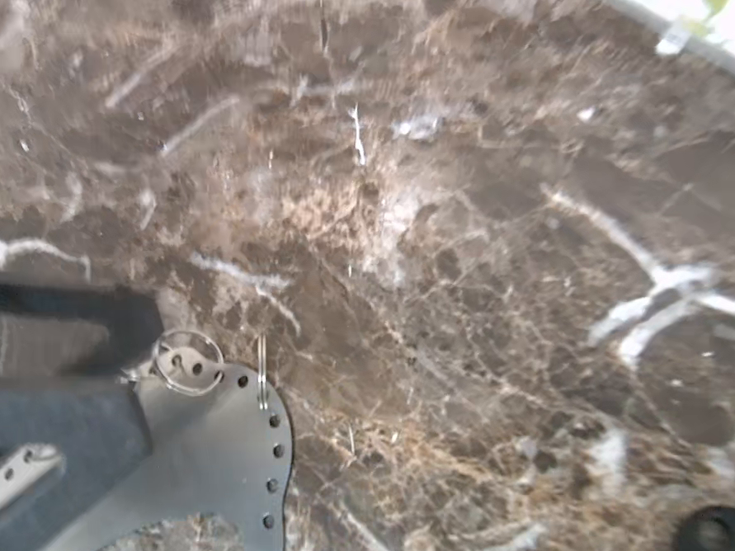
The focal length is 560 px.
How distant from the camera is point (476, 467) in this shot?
146 mm

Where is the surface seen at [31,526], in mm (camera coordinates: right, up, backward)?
(-60, -42, -96)

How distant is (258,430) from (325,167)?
0.304ft

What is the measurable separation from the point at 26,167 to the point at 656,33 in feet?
0.907

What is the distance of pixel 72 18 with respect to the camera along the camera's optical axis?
0.317 m

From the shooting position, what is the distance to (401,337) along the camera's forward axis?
170 mm

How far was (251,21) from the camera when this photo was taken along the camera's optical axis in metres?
0.259

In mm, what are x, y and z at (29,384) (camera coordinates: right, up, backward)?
(-60, -19, -98)

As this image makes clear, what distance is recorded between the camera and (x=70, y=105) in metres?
0.286

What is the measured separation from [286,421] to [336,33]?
0.491ft

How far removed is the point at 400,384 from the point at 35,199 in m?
0.205

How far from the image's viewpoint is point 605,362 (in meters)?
0.145

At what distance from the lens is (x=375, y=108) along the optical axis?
211 mm

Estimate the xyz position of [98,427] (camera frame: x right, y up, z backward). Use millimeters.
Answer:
(-49, -26, -100)

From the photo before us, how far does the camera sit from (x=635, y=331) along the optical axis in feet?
0.479

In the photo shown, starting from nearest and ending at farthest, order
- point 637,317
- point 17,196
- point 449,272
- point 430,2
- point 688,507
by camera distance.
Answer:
point 688,507 < point 637,317 < point 449,272 < point 430,2 < point 17,196

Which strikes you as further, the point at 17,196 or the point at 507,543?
the point at 17,196

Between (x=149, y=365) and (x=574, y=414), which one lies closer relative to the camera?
(x=574, y=414)

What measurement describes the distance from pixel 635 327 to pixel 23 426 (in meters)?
0.142

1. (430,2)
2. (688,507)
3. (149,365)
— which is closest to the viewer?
(688,507)

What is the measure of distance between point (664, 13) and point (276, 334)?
15.6 centimetres

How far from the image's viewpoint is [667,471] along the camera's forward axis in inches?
5.12

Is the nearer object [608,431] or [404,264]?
[608,431]
